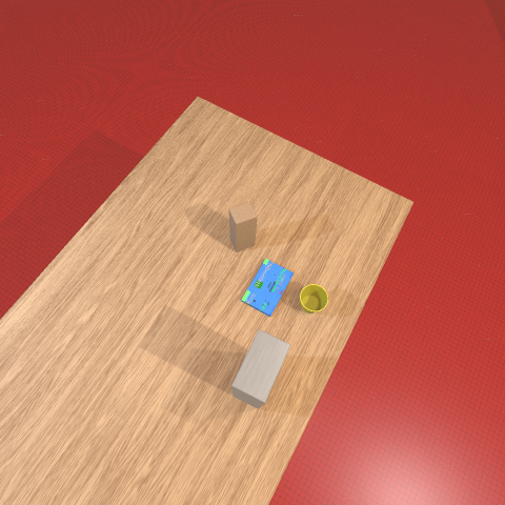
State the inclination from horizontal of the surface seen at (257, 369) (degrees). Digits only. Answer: 0
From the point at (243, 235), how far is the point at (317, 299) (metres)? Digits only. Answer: 0.173
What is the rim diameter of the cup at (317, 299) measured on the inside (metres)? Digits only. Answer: 0.045
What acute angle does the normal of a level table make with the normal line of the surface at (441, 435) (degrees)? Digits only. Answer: 0
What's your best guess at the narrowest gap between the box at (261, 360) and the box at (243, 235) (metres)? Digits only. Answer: 0.187
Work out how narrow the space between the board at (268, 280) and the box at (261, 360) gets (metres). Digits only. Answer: 0.069
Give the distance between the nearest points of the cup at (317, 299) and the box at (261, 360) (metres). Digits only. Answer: 0.098
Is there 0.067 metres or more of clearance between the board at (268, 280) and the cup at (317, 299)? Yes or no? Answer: No
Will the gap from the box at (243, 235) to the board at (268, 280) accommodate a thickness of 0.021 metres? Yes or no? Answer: Yes
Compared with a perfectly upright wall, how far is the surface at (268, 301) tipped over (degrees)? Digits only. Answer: 90
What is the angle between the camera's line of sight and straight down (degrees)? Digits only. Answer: 24
